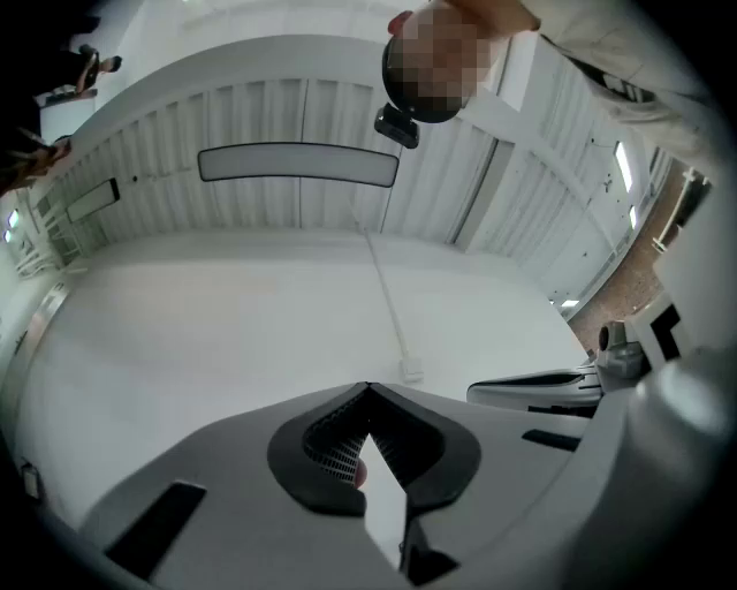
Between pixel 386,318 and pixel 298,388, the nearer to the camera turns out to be pixel 298,388.
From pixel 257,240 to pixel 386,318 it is 1050 millimetres.
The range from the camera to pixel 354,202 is 1238 millimetres.
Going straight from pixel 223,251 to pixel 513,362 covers 1868 millimetres.
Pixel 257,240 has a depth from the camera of 1096 millimetres.
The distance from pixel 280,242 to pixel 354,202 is 625 millimetres.
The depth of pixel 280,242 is 1112 millimetres.
